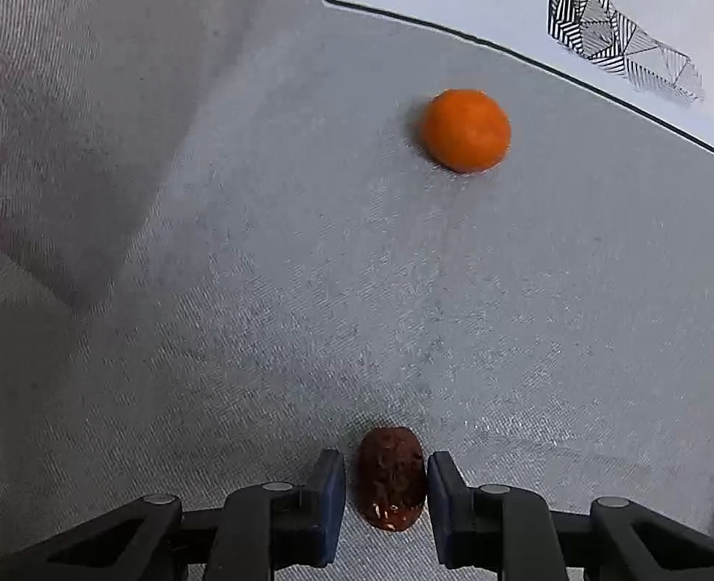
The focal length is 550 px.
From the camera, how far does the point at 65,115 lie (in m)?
0.125

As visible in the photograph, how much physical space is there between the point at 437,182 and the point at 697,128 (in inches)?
7.92

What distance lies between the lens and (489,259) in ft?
0.709

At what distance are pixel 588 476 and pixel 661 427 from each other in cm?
4.5

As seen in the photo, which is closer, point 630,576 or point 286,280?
point 630,576

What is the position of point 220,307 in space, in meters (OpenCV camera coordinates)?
(-0.048, 0.005, 0.187)

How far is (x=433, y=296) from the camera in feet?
0.671

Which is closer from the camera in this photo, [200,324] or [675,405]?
[200,324]

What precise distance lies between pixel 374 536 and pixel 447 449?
4.0cm

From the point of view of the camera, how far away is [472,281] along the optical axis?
0.691 feet

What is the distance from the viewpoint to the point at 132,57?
14.7 cm

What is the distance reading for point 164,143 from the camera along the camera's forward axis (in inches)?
7.52

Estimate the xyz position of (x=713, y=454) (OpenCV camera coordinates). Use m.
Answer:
(0.160, 0.071, 0.198)

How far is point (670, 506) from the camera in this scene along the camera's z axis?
18.5 centimetres

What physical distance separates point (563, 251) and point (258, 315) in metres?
0.133

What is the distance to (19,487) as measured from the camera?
138 millimetres

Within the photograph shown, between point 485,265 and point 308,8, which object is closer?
point 485,265

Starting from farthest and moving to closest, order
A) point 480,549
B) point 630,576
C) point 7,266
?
point 7,266 > point 480,549 > point 630,576

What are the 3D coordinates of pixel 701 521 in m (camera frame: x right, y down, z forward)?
(0.147, 0.097, 0.183)

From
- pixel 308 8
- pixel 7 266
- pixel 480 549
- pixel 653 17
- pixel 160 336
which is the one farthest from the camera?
pixel 653 17

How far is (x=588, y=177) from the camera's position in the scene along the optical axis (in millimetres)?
248

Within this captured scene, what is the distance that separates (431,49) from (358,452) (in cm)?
20.5

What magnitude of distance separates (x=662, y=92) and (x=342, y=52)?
0.206 metres
